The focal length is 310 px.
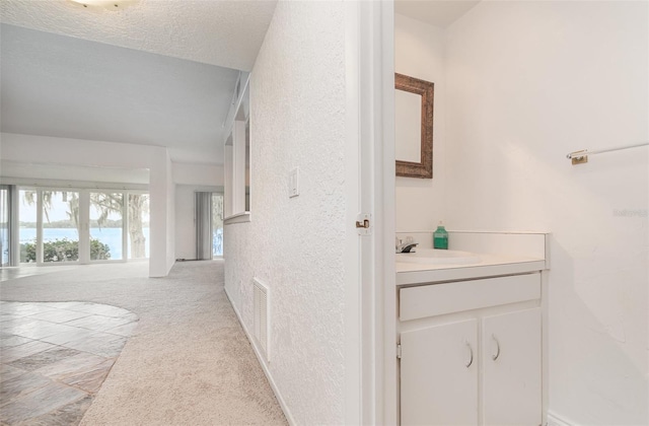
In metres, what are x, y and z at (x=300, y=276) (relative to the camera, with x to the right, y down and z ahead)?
(-0.10, 0.27, 1.30)

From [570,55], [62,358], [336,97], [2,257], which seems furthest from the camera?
[2,257]

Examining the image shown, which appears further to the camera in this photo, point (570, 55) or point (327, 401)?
point (570, 55)

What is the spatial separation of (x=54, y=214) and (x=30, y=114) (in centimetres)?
481

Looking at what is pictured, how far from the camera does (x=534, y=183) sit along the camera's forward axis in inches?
59.4

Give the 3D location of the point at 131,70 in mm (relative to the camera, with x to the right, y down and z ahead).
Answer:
(-1852, -1366, 2930)

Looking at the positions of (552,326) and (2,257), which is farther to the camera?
(2,257)

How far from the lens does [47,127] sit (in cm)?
460

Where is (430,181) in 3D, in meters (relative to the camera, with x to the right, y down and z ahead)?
(0.67, -0.20, 1.93)

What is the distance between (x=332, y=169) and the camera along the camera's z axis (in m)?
1.01

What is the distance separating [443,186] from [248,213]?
1.41 m

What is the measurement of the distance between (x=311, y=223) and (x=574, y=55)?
138 centimetres

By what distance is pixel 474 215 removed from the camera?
5.90 ft

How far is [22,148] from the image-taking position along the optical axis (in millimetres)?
4949

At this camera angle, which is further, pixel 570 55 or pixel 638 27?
pixel 570 55

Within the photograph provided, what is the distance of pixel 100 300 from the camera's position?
3854mm

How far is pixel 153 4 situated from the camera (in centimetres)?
156

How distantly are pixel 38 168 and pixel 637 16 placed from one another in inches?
362

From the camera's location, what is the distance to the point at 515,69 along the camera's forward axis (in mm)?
1597

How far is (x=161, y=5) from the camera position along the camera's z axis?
1.57 metres

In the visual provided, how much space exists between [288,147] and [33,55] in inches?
112

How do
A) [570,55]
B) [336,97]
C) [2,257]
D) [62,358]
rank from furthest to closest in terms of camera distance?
[2,257] → [62,358] → [570,55] → [336,97]

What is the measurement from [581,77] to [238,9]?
1665 millimetres
